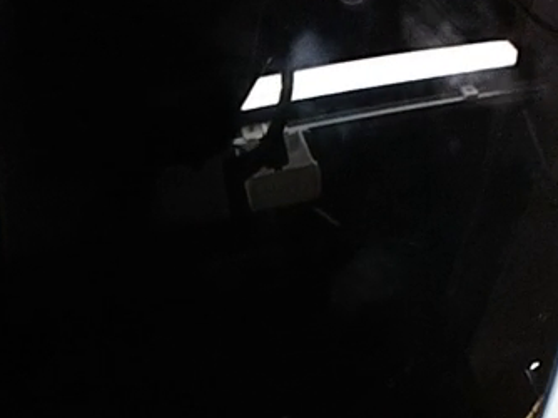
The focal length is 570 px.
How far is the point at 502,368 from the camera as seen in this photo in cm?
11.1

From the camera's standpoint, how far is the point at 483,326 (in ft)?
0.357

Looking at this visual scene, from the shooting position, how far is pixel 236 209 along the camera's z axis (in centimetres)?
9.7

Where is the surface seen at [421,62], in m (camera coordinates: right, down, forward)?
(0.029, -0.029, 0.110)

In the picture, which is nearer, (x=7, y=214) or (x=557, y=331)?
(x=7, y=214)

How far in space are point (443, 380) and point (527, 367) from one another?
0.023 m

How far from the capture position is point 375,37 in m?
0.108

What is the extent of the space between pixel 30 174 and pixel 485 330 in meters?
0.092

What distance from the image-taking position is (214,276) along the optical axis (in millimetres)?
96

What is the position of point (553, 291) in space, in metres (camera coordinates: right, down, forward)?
(0.061, 0.018, 0.115)

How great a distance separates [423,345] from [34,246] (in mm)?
73

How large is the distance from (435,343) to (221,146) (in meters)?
0.054

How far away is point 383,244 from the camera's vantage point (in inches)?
4.04

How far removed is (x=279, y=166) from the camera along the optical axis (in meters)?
0.099

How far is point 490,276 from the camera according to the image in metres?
0.110
